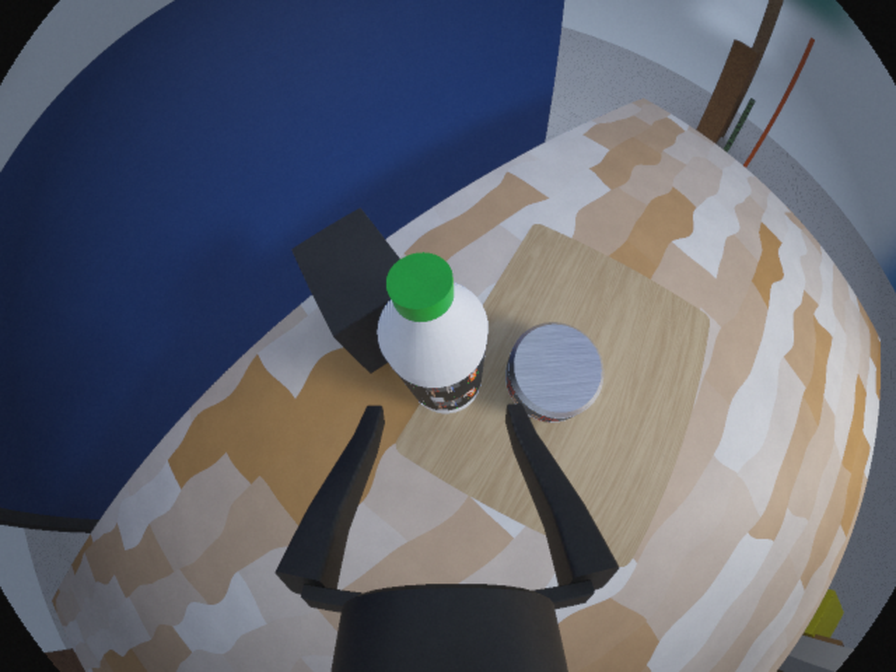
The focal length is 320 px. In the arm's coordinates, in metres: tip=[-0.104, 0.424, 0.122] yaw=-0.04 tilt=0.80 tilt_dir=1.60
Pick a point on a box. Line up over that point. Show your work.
Box: at (350, 282)
Where the gripper would land if lowered vertically: (453, 433)
Gap right in the image ≈ -0.070 m
Gap up in the image ≈ 0.100 m
Image right, in the arm's axes = (cos(yaw), sin(yaw)) = (cos(-0.04), sin(-0.04)) = (0.999, -0.040)
Image up, in the arm's axes = (-sin(yaw), cos(yaw)) = (0.040, 0.999)
Move = gap right × image right + gap up × image up = -0.070 × (0.999, -0.040) + 0.100 × (0.040, 0.999) = (-0.066, 0.103) m
Target = tip + move = (-0.104, 0.424) + (-0.066, 0.103) = (-0.170, 0.527) m
Distance to move = √((-0.066)² + 0.103²) = 0.122 m
Lined up to begin with (within 0.02 m)? 0.122 ≥ 0.02, so no
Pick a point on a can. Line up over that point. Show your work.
Can: at (555, 371)
Where the gripper would land if lowered vertically: (453, 433)
Gap right in the image ≈ 0.086 m
Gap up in the image ≈ 0.042 m
Image right, in the arm's axes = (cos(yaw), sin(yaw)) = (cos(-0.04), sin(-0.04)) = (0.999, -0.040)
Image up, in the arm's axes = (-sin(yaw), cos(yaw)) = (0.040, 0.999)
Move = gap right × image right + gap up × image up = 0.086 × (0.999, -0.040) + 0.042 × (0.040, 0.999) = (0.088, 0.039) m
Target = tip + move = (-0.104, 0.424) + (0.088, 0.039) = (-0.016, 0.463) m
Distance to move = √(0.088² + 0.039²) = 0.096 m
Lined up to begin with (within 0.02 m)? 0.096 ≥ 0.02, so no
